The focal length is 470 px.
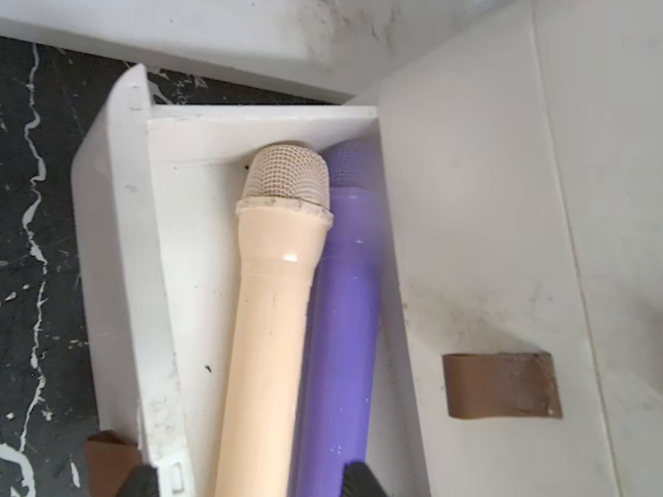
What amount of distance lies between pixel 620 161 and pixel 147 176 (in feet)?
0.501

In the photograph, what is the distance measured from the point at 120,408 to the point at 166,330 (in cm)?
4.2

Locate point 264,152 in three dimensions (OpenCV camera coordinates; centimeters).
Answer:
(-3.5, -4.5, 23.1)

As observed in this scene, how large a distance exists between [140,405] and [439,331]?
0.127m

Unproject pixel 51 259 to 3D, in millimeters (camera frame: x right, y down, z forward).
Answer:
(-129, 5, 200)

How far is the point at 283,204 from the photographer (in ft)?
0.723

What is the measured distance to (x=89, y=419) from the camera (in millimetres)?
204

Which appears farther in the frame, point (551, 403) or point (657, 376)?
point (551, 403)

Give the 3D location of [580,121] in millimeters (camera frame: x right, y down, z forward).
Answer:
(80, -40, 170)

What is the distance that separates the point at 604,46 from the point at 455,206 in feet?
0.232

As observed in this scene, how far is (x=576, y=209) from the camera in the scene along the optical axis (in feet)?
0.564

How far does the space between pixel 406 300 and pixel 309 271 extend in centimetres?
4.6

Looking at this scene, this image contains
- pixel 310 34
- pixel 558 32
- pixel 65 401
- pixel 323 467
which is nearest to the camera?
pixel 558 32

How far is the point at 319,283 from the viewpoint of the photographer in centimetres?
25.6

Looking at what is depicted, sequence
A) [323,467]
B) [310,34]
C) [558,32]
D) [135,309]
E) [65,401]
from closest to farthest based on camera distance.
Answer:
[135,309] < [558,32] < [65,401] < [323,467] < [310,34]

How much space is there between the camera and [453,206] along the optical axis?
20.7 centimetres

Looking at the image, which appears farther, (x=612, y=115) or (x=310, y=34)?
(x=310, y=34)

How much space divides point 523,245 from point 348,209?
0.305 feet

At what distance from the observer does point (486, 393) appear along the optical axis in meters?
0.180

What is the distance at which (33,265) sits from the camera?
0.640 feet

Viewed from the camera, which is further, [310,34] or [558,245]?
[310,34]

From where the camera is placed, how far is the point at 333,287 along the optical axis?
252 millimetres

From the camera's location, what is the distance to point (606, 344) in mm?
168
